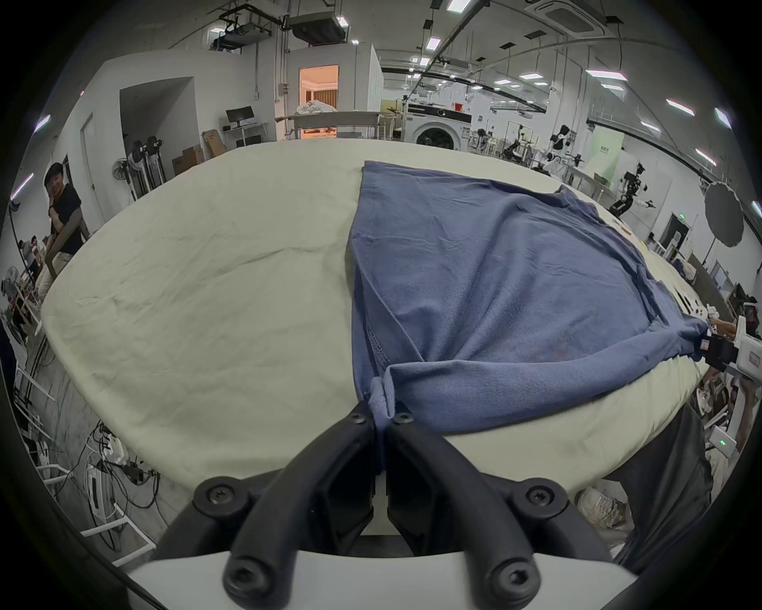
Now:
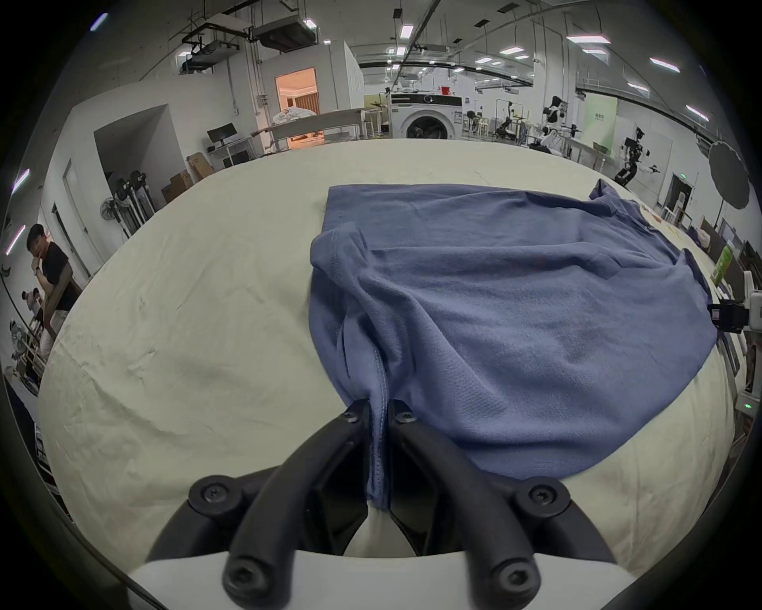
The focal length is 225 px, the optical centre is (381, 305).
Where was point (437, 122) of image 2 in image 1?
[446, 135]
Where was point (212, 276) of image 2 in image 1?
[288, 190]
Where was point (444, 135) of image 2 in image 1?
[451, 147]
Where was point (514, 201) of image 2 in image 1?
[481, 184]
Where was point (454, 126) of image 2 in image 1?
[461, 141]
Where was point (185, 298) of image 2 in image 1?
[268, 197]
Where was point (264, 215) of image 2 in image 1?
[316, 170]
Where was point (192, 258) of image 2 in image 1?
[263, 184]
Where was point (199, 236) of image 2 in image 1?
[262, 176]
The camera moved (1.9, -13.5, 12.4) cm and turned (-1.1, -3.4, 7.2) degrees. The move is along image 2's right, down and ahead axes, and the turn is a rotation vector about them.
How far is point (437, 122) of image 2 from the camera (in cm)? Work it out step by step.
In image 1: (446, 135)
Lens distortion: too large to triangulate
Depth ≈ 144.1 cm
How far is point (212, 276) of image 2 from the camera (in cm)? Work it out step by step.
In image 1: (288, 190)
Lens distortion: too large to triangulate
Depth ≈ 17.8 cm
